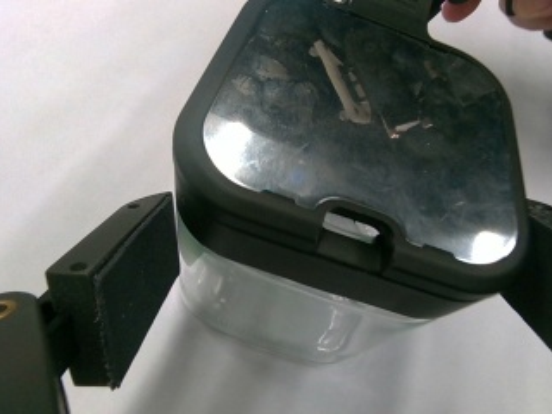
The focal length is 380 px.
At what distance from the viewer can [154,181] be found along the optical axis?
0.528ft

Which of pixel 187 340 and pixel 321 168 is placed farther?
pixel 187 340

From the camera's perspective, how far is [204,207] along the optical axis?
68mm

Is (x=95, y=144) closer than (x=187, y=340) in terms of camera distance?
No

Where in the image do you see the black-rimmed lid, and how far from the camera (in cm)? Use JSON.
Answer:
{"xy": [359, 145], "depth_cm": 7.8}

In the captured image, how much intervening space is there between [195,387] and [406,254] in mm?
91

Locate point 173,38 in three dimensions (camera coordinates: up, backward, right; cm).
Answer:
(9.4, -21.1, -5.7)

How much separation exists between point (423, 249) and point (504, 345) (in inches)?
4.76

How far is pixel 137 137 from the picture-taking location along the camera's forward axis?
171 millimetres

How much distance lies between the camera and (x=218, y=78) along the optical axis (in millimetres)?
73

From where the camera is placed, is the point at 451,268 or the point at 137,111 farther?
the point at 137,111

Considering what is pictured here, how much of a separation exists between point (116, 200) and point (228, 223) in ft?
0.34

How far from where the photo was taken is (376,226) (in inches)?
2.77

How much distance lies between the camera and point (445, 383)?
0.14 metres

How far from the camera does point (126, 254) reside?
7.3cm

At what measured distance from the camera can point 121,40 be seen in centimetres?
20.2

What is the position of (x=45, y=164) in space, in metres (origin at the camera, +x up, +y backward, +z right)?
(0.017, -0.155, -0.093)

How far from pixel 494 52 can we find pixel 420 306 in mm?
284
